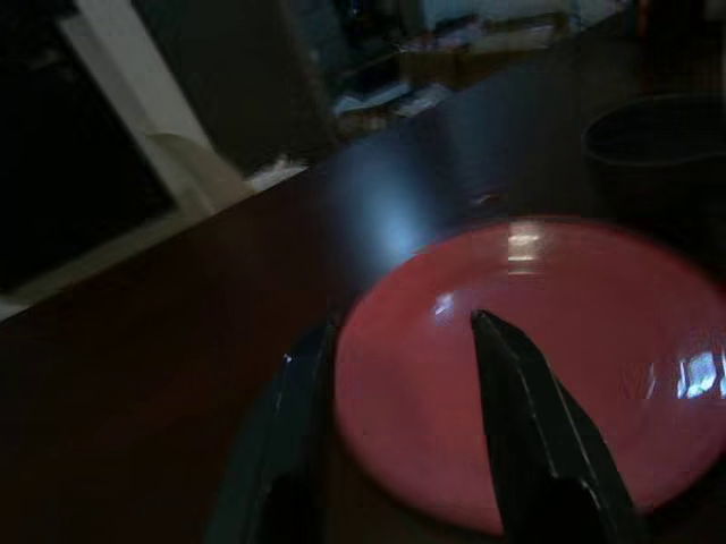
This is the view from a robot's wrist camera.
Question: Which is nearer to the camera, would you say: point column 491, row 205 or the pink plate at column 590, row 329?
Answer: The pink plate at column 590, row 329

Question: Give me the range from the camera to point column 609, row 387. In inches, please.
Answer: 8 in

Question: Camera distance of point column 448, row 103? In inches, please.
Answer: 25 in

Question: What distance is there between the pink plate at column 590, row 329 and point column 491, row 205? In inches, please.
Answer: 7 in

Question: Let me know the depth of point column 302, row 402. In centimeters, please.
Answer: 8 cm

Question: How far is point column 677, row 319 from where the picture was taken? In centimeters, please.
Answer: 23 cm

